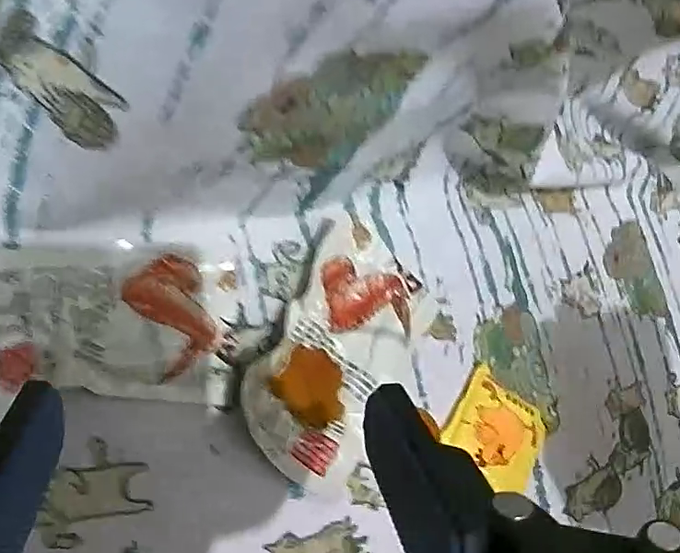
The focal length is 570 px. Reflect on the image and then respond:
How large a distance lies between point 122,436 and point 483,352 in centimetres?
18.4

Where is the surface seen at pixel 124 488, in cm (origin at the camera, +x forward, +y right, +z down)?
(19.9, -8.0, 8.5)

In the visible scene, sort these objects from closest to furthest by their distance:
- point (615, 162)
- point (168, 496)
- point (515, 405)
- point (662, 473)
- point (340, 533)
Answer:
1. point (168, 496)
2. point (340, 533)
3. point (515, 405)
4. point (662, 473)
5. point (615, 162)

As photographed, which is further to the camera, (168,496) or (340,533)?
(340,533)

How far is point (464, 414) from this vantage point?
0.269 metres

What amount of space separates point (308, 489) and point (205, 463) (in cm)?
4.6

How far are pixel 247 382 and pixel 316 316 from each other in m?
0.043

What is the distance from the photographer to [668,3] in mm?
207

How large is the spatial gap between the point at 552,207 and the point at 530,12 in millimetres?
215

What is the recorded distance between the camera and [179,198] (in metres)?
0.222

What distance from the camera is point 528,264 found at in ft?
1.093

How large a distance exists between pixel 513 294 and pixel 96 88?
0.249 m

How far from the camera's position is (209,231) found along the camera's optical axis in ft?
0.820

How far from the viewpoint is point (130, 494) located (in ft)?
0.652

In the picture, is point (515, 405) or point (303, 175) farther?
point (515, 405)

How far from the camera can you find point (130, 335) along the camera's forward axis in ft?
0.691

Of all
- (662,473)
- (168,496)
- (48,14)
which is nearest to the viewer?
(48,14)

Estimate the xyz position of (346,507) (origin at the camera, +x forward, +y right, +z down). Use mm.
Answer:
(233, 7, 100)

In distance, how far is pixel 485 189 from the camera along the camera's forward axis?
0.341m

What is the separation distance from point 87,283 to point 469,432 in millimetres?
189

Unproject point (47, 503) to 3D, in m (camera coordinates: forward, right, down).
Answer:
(0.183, -0.107, 0.090)

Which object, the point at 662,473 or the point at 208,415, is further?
the point at 662,473

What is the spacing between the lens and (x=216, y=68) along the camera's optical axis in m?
0.148
